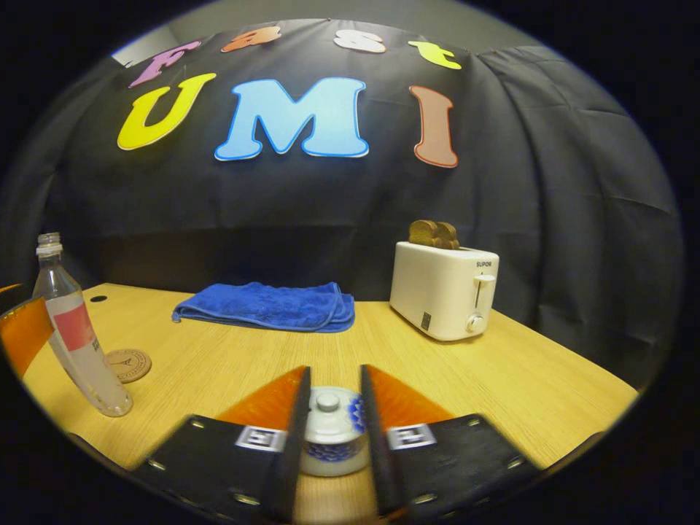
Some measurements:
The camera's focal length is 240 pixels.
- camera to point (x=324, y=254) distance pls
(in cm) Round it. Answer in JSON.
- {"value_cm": 51}
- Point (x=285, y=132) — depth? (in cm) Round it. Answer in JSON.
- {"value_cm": 44}
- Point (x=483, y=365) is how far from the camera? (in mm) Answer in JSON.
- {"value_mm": 263}
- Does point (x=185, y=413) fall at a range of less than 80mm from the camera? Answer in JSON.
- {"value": false}
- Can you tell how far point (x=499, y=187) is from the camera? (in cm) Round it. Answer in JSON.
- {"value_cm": 54}
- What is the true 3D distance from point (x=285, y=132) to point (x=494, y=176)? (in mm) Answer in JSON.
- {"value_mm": 581}
